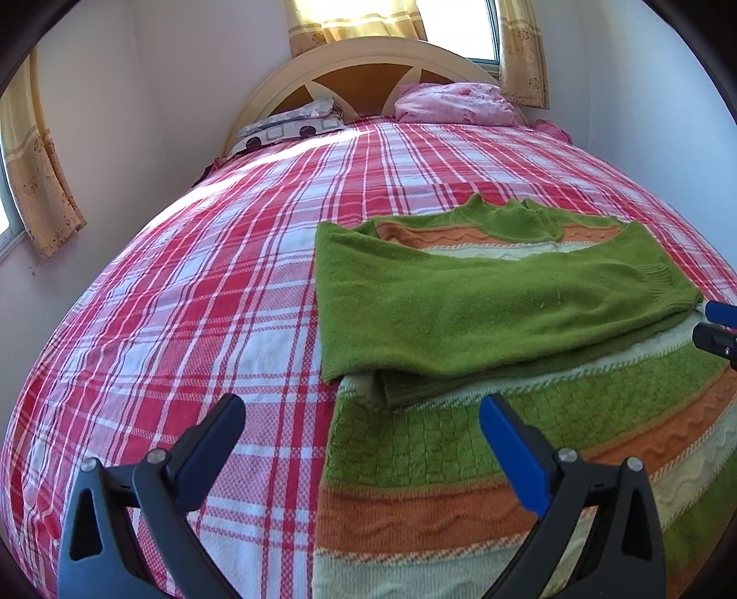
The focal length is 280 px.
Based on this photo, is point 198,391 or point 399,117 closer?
point 198,391

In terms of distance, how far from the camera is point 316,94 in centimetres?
122.9

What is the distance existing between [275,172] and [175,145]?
1539mm

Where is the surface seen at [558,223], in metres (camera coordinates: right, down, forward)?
(0.245, -0.113, 0.273)

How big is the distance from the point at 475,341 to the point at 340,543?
0.133 m

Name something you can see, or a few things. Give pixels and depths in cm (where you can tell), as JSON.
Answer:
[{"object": "wooden headboard", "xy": [369, 65]}, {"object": "patterned pillow", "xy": [295, 125], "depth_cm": 111.2}, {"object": "green knitted sweater", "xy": [484, 295], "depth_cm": 18.1}]

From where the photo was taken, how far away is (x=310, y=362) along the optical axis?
0.630 feet

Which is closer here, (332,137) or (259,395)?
(259,395)

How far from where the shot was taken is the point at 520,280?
18.3cm

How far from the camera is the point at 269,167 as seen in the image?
72.7 centimetres

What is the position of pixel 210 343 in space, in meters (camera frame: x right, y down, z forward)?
(-0.131, 0.025, 0.221)

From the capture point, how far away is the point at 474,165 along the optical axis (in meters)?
0.464

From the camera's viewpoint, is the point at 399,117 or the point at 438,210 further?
the point at 399,117

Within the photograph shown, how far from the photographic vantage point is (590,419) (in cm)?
11.0

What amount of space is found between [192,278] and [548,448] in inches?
14.79

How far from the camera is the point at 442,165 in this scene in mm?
479

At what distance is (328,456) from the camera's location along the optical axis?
0.128m

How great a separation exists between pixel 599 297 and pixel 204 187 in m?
0.994
